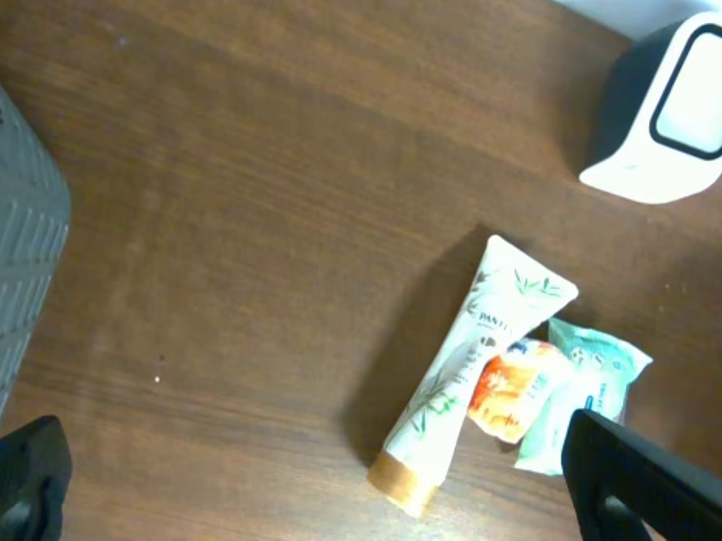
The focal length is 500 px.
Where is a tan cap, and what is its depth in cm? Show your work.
Location: (408, 492)
Edges: (371, 465), (427, 503)
Apparent span = √((427 - 371)² + (503 - 465)²) = 68 px
Actual span ≈ 4.6 cm
Depth = focal length · actual span / apparent span = 500 · 4.6 / 68 = 33.8 cm
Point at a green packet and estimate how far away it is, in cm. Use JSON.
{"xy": [608, 360], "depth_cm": 38.2}
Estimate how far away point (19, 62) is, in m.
0.344
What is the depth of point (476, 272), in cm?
41.1
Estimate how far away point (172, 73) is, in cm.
36.6
